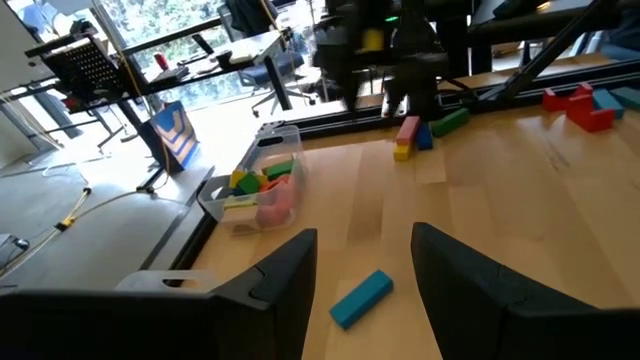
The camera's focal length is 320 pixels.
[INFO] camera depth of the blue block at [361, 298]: 35.6 cm
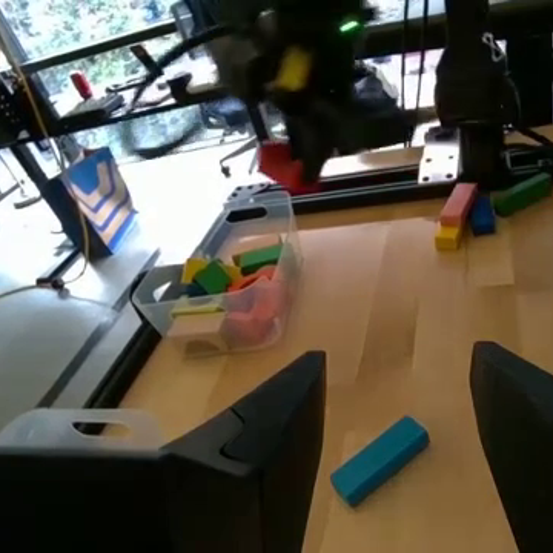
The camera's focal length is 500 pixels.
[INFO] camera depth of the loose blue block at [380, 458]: 35.7 cm
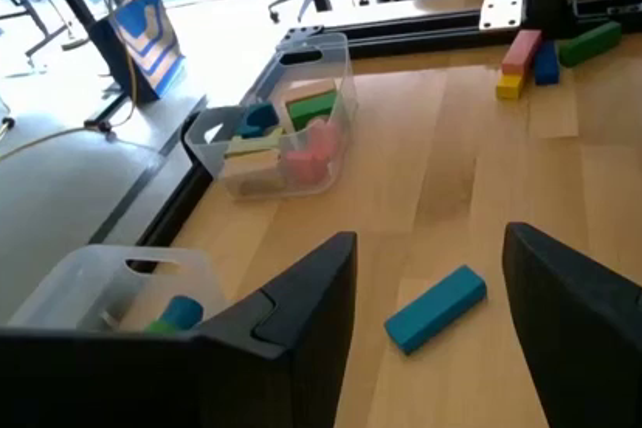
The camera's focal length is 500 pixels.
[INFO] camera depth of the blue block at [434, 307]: 35.3 cm
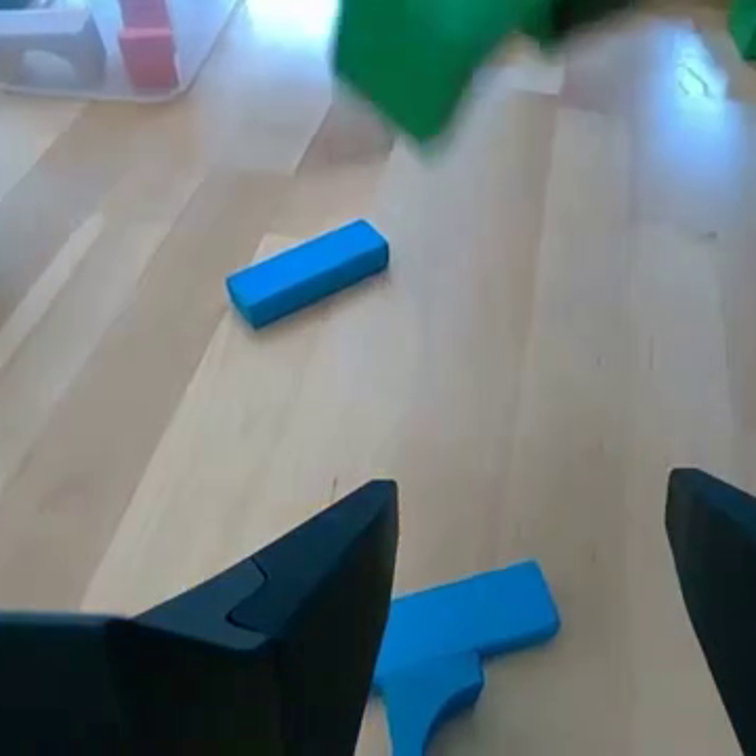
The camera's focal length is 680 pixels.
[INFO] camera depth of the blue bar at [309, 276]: 31.6 cm
